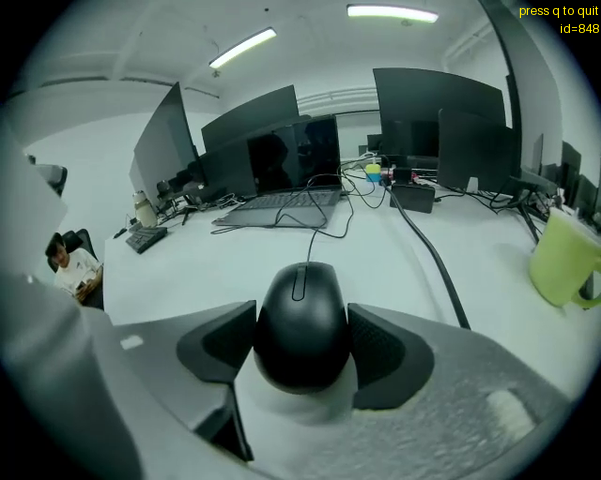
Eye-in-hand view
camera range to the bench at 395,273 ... 134 millimeters
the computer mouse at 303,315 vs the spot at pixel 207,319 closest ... The spot at pixel 207,319
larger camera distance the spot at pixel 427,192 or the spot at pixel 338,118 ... The spot at pixel 338,118
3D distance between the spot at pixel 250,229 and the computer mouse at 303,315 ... 230 millimeters
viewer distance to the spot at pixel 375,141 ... 2062 millimeters
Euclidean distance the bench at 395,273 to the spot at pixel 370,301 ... 47 millimeters
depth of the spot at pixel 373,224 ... 223 millimeters
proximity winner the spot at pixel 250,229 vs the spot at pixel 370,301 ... The spot at pixel 370,301
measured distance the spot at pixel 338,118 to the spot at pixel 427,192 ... 3357 millimeters
